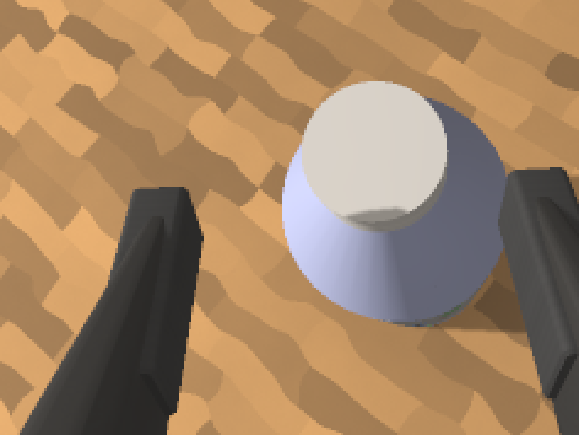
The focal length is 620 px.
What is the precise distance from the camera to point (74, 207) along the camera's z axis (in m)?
0.33

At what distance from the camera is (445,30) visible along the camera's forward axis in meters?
0.30

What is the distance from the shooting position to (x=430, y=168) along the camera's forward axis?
4.79 inches

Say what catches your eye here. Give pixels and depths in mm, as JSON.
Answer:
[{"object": "bottle", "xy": [383, 183], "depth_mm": 123}]

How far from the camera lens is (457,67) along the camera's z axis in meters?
0.30

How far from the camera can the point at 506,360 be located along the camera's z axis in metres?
0.27
